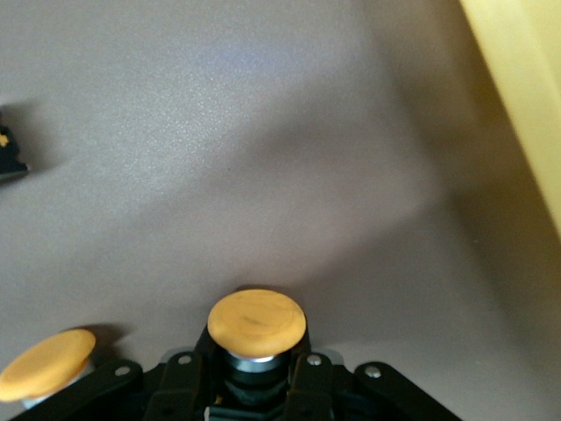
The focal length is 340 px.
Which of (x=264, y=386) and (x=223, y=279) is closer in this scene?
(x=264, y=386)

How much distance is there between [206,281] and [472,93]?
13.6 cm

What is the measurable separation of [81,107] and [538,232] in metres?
0.20

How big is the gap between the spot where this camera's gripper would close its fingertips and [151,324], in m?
0.05

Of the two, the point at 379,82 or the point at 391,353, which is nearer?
the point at 379,82

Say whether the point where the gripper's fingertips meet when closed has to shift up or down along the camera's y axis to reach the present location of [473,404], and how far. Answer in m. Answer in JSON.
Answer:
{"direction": "down", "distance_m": 0.035}

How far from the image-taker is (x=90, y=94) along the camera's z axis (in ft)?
0.46

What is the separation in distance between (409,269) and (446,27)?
0.317 ft

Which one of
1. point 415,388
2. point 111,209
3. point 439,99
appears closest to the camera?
point 415,388

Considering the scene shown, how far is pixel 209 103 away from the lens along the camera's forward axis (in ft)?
0.45

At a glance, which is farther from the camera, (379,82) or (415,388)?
(379,82)

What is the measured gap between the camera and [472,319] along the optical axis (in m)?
0.15

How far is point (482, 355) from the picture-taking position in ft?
0.52

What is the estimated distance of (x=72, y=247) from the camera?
0.518 feet

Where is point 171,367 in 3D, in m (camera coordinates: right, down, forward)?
(-0.038, 0.052, 0.114)

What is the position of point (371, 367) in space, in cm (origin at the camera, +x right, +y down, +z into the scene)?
(2.9, 5.1, 11.0)

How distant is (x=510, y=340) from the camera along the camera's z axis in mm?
154

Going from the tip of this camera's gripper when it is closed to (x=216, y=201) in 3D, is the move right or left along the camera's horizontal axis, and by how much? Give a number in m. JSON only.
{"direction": "left", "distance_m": 0.018}

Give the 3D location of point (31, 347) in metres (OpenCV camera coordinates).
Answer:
(-0.118, 0.064, 0.158)

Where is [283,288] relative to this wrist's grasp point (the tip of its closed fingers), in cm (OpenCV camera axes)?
(1.1, -2.4, -0.8)

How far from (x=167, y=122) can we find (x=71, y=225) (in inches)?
2.66

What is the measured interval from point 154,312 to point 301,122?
11.3 centimetres

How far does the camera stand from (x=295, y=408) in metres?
0.09

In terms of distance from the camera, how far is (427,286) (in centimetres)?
15.0

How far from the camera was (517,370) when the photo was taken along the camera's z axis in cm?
15.8

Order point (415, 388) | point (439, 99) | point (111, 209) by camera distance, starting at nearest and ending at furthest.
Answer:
point (415, 388) → point (439, 99) → point (111, 209)

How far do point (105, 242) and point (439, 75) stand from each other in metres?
0.16
